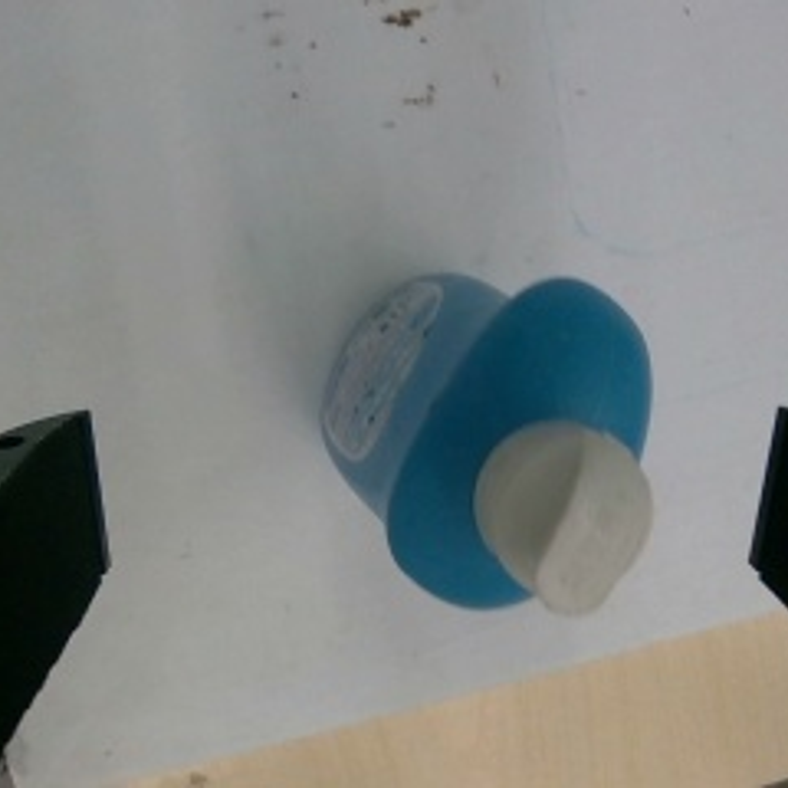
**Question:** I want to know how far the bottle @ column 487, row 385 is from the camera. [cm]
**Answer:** Somewhere near 15.6 cm.

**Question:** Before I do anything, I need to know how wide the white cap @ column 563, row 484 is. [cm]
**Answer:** Probably around 3.3 cm.

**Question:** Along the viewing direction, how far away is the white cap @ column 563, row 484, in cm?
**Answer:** Maybe 13.1 cm.

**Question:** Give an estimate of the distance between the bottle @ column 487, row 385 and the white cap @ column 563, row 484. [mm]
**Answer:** My estimate is 33 mm.

